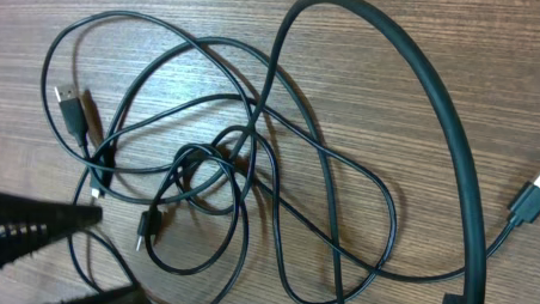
<question>What's the camera's distance to the spot at pixel <71, 263> (meters)?</question>
<answer>0.312</answer>
<question>quick q: the spot at pixel <514, 101> farther from cam than the spot at pixel <10, 279>?</question>
<answer>No</answer>
<question>Estimate how far from the lens the spot at pixel <8, 28> is. Use meters.</question>
<answer>0.350</answer>
<question>does the camera sit more than 0.5 m from the spot at pixel <110, 239></question>
<answer>No</answer>
<question>Let me know the depth of the spot at pixel <489, 181>. Use meters.</question>
<answer>0.195</answer>
<question>Checking: how far is the spot at pixel <539, 6> from my camera right now (meters)?</question>
<answer>0.191</answer>
<question>Between the spot at pixel <10, 279> and the spot at pixel <539, 6>, what's the distance (meters)?</question>
<answer>0.428</answer>
